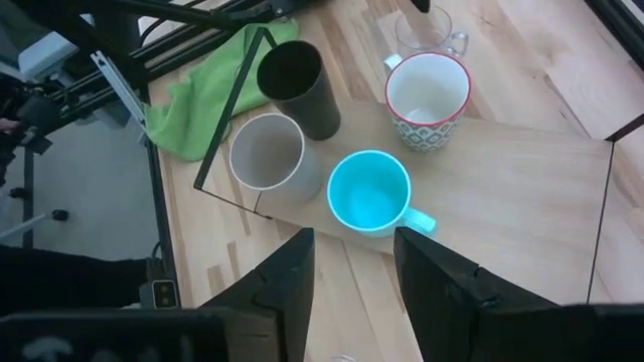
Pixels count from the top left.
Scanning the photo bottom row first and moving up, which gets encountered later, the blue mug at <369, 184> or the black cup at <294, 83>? the black cup
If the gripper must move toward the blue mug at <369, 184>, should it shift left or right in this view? right
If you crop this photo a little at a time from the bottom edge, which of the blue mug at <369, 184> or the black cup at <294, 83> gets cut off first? the blue mug
